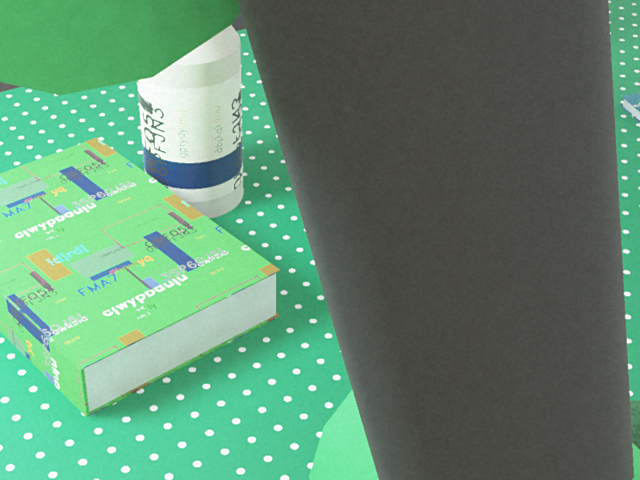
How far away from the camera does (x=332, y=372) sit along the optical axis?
68.3 centimetres

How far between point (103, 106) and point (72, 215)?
211 mm

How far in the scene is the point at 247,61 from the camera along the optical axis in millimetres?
1005

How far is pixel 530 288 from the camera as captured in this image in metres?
0.279

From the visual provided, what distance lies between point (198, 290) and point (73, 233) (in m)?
0.099

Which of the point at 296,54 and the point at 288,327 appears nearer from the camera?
the point at 296,54

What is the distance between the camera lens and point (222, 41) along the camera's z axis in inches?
29.50

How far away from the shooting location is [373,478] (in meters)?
0.402

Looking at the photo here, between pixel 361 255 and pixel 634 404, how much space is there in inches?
15.35

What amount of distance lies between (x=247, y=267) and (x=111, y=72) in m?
0.420

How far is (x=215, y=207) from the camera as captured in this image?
80.7 cm

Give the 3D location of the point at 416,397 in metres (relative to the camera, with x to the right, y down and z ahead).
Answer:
(0.025, 0.041, 0.309)

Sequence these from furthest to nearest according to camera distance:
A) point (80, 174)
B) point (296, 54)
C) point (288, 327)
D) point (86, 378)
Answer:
1. point (80, 174)
2. point (288, 327)
3. point (86, 378)
4. point (296, 54)

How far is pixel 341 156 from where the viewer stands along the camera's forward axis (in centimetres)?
25.9

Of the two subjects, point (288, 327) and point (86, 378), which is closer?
point (86, 378)

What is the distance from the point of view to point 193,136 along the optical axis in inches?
30.30

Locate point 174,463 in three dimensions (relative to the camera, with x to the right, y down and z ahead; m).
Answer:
(-0.077, 0.118, 0.622)

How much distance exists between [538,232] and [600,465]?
102mm

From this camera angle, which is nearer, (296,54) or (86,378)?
(296,54)

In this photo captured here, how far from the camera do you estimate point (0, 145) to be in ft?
2.899

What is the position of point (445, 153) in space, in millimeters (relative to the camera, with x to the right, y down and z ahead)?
(27, -18, 249)

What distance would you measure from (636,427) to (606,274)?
33.9 cm

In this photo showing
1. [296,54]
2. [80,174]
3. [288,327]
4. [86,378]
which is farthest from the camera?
[80,174]
